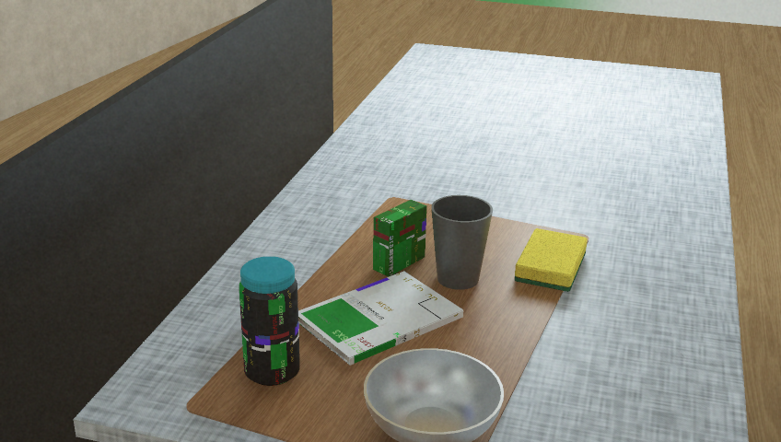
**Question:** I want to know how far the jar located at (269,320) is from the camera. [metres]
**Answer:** Approximately 1.011m.

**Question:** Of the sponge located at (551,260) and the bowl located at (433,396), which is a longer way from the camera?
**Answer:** The sponge.

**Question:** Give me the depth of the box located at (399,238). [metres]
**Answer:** Approximately 1.260m.

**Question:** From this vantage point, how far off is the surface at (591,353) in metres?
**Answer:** Approximately 1.129m.

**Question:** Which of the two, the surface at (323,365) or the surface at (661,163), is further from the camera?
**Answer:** The surface at (661,163).

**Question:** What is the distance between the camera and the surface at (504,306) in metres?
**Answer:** Approximately 1.212m.

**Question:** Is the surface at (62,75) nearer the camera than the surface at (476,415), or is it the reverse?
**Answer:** The surface at (476,415).

